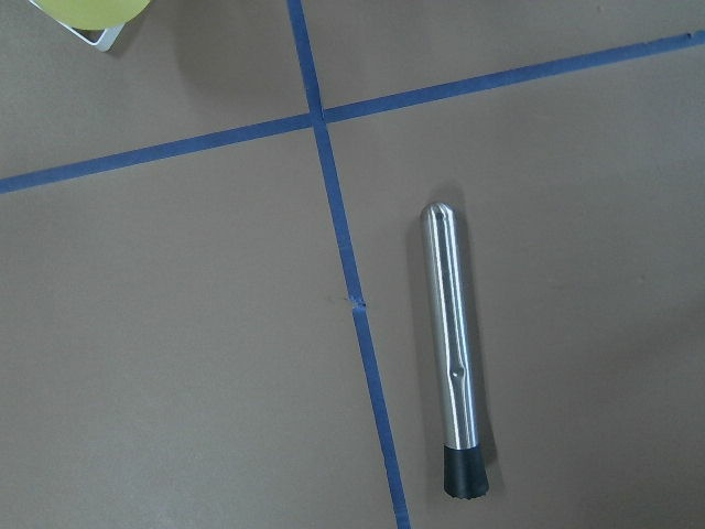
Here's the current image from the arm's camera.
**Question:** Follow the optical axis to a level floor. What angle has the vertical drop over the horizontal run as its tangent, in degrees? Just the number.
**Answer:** 84

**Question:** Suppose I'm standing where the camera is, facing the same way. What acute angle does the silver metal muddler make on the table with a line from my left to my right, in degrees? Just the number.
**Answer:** 85

